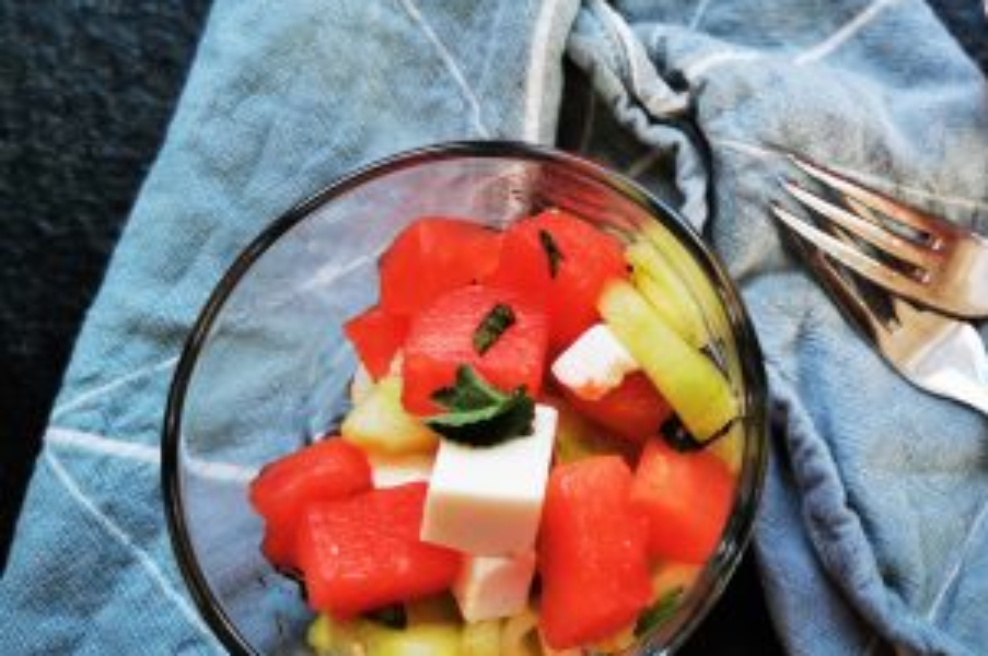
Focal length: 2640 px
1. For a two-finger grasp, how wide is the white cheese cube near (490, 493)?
0.021 metres.
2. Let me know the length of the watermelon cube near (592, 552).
0.028 metres.
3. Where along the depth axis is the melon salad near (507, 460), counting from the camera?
0.391 metres.
